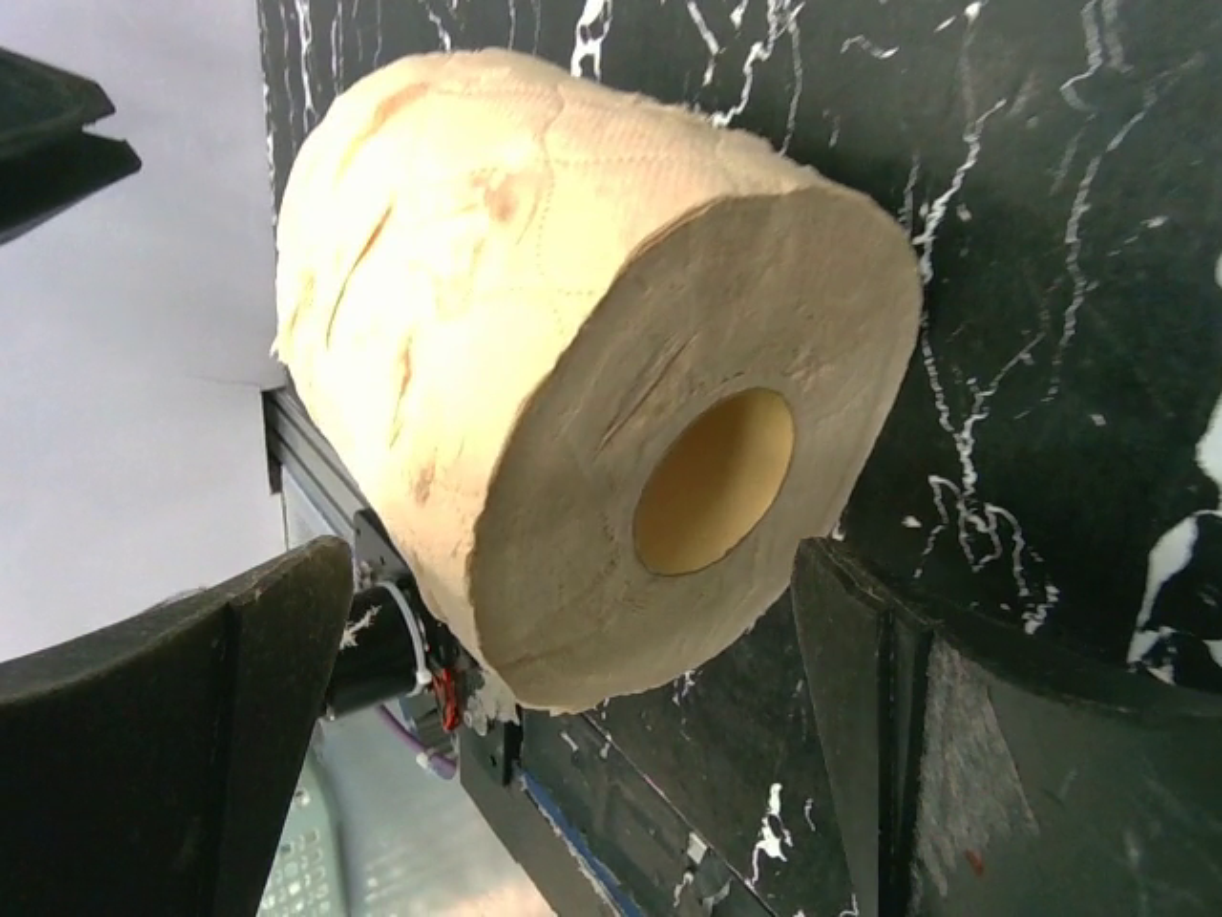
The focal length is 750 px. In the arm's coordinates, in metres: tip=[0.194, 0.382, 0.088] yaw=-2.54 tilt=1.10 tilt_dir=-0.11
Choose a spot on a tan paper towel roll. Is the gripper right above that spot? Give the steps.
Tan paper towel roll: at (596, 342)
Where the gripper would land: (808, 494)
Error right in the picture ≈ 0.034 m (as if seen from straight overhead; perspective puts the point's pixel left of the landing spot)
Error up in the picture ≈ 0.044 m
Picture right, in the arm's axes = (cos(yaw), sin(yaw)) = (cos(-2.54), sin(-2.54)) = (-0.824, -0.566)
Picture up, in the arm's axes = (-sin(yaw), cos(yaw)) = (0.566, -0.824)
Move = error right × picture right + error up × picture up = 0.034 × (-0.824, -0.566) + 0.044 × (0.566, -0.824) = (-0.003, -0.055) m
New position = tip + move = (0.194, 0.382) + (-0.003, -0.055) = (0.191, 0.327) m
Distance to move = √((-0.003)² + (-0.055)²) = 0.055 m
Lined up (within 0.02 m)? 0.055 ≥ 0.02, so no
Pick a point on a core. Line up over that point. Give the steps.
Core: at (718, 478)
Where the gripper would land: (808, 494)
Error right in the picture ≈ 0.016 m (as if seen from straight overhead; perspective puts the point's pixel left of the landing spot)
Error up in the picture ≈ 0.014 m
Picture right, in the arm's axes = (cos(yaw), sin(yaw)) = (cos(-2.54), sin(-2.54)) = (-0.824, -0.566)
Picture up, in the arm's axes = (-sin(yaw), cos(yaw)) = (0.566, -0.824)
Move = error right × picture right + error up × picture up = 0.016 × (-0.824, -0.566) + 0.014 × (0.566, -0.824) = (-0.005, -0.021) m
New position = tip + move = (0.194, 0.382) + (-0.005, -0.021) = (0.189, 0.361) m
Distance to move = √((-0.005)² + (-0.021)²) = 0.022 m
Lined up before moving (within 0.02 m)? 0.022 ≥ 0.02, so no
